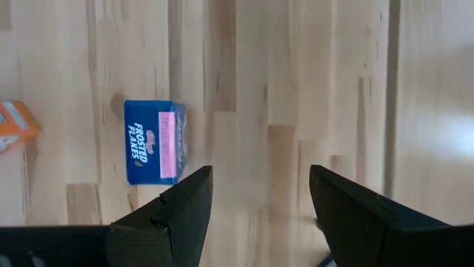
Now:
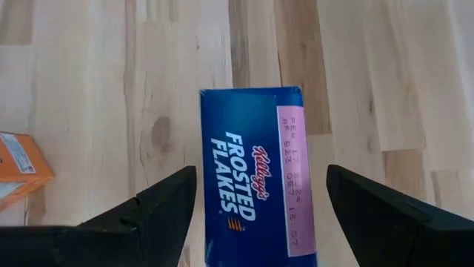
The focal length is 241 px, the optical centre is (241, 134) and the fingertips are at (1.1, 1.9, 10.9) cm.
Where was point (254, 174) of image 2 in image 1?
[147, 142]
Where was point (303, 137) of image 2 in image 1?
[172, 127]
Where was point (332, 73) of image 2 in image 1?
[241, 68]
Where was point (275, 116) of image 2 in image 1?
[158, 117]
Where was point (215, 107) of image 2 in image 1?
[130, 111]
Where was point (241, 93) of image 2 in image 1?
[145, 103]
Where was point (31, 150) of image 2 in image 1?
[24, 112]
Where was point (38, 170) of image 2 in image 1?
[31, 126]
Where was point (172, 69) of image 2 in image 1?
[124, 58]
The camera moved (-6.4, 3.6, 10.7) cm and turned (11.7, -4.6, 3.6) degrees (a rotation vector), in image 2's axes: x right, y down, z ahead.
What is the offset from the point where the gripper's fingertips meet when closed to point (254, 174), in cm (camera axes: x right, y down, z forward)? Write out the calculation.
Match in image 1: (147, 142)
Lens distortion: small
With the camera's turn undone = (147, 142) rotated by (-11.7, 4.6, -3.6) degrees = (168, 197)
Disparity in x = 168 - 254 = -86 px
Pixels from centre = 168 - 241 = -73 px
Depth = (focal length · move right - pixels from centre · move ahead) / disparity = (241 · (-6.4) - (-73) · 10.7) / (-86) = (-1542.4 - (-781.1)) / (-86) = -761.3 / (-86) = 8.9 cm
Right of the camera = (x - centre x) · depth / focal length = (254 - 241) · 8.9 / 241 = 0.5 cm
Down from the camera = (y - centre y) · depth / focal length = (174 - 134) · 8.9 / 241 = 1.5 cm
From the fingertips = (right, down, depth) - fingertips = (0.5, 1.5, 8.9) - (1.1, 1.9, 10.9) = (-0.6, -0.4, -2.0) cm
Would closing now pinch that exact spot? maybe
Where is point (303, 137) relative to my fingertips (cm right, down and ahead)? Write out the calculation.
Match in image 1: (172, 127)
Lens distortion: small
With the camera's turn undone = (172, 127) rotated by (-11.7, 4.6, -3.6) degrees = (193, 180)
Disparity in x = 193 - 303 = -110 px
Pixels from centre = 193 - 241 = -48 px
Depth = (focal length · move right - pixels from centre · move ahead) / disparity = (241 · (-6.4) - (-48) · 10.7) / (-110) = (-1542.4 - (-513.6)) / (-110) = -1028.8 / (-110) = 9.4 cm
Right of the camera = (x - centre x) · depth / focal length = (303 - 241) · 9.4 / 241 = 2.4 cm
Down from the camera = (y - centre y) · depth / focal length = (137 - 134) · 9.4 / 241 = 0.1 cm
From the fingertips = (right, down, depth) - fingertips = (2.4, 0.1, 9.4) - (1.1, 1.9, 10.9) = (1.3, -1.8, -1.5) cm
Would closing now pinch that exact spot? no
